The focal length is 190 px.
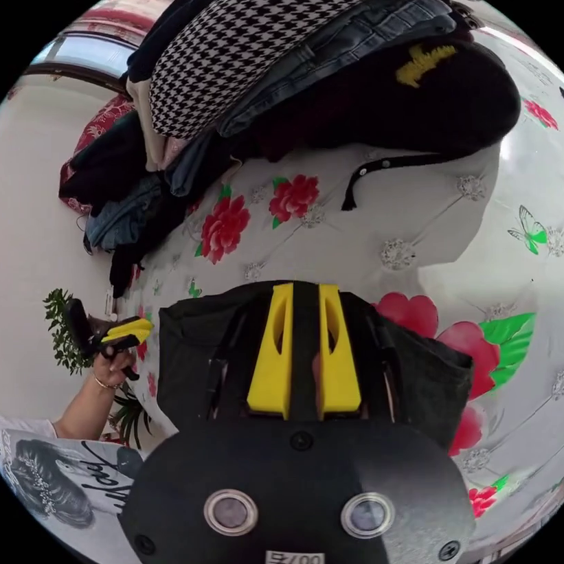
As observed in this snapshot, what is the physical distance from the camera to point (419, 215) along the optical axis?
6.51 inches

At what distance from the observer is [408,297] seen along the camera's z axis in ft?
0.53

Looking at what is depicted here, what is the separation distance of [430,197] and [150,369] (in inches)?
31.12

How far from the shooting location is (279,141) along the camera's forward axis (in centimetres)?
24.0

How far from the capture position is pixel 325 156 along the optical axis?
0.25 m

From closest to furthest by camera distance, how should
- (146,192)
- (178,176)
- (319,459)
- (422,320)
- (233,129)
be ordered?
(319,459), (422,320), (233,129), (178,176), (146,192)

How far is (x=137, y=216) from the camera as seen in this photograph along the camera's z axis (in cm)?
47.4

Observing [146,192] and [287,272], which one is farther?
[146,192]

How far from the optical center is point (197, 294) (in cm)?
37.8

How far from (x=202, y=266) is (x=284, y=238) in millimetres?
207

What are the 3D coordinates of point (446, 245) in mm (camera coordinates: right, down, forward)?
(161, -38, 145)

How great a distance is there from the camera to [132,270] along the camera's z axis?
0.80m

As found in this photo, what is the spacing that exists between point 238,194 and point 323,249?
0.23 meters

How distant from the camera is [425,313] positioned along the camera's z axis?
0.15 meters

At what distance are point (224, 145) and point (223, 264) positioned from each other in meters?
0.23

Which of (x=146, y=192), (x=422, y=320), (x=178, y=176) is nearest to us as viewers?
(x=422, y=320)

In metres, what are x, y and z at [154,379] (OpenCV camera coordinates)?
(-0.415, 0.306, 0.493)

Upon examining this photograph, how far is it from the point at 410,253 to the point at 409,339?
8.5 centimetres

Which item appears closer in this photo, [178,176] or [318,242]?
[318,242]

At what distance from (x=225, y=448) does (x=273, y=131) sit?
1.038ft

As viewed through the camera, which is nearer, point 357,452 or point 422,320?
point 357,452

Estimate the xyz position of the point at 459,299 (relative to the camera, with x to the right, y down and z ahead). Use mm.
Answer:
(163, 14, 130)

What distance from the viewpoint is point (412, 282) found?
0.530ft
